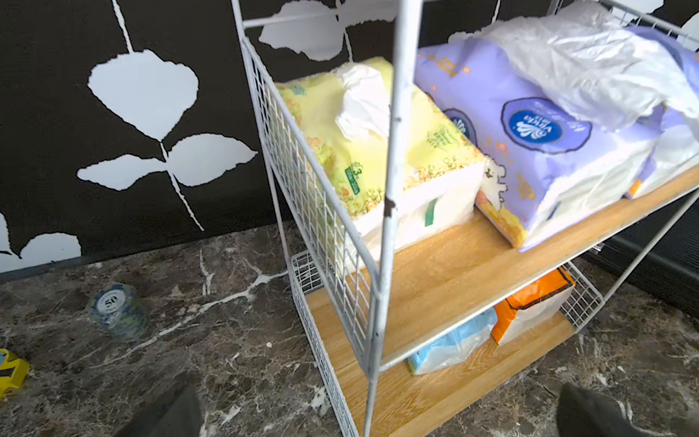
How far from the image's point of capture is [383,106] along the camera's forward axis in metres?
0.20

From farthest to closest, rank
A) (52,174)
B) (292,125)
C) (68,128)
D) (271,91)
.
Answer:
(52,174)
(68,128)
(271,91)
(292,125)

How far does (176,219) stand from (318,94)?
1.310ft

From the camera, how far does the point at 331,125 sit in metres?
0.19

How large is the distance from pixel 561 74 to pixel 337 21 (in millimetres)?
282

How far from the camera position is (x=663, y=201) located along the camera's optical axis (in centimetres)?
22.9

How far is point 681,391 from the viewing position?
38.2 centimetres

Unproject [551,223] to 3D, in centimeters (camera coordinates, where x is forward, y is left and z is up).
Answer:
(18.9, -11.3, -0.3)

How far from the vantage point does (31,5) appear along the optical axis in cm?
32.9

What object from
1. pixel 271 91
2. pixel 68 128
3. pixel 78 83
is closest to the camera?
pixel 271 91

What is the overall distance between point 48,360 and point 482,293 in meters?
0.48

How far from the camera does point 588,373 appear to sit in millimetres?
400

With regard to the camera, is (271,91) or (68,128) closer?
(271,91)

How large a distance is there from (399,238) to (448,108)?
80mm

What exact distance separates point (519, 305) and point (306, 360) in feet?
0.80

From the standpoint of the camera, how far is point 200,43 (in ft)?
1.25

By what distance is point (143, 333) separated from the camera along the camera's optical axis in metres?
0.45

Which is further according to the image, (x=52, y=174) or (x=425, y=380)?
(x=52, y=174)

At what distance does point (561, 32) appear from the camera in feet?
0.66

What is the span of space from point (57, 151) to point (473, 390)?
51.9 cm

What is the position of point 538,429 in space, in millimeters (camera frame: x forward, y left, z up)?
(368, -201, -208)

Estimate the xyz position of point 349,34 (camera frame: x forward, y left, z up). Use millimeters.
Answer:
(402, -1, 197)

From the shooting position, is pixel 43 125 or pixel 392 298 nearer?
pixel 392 298
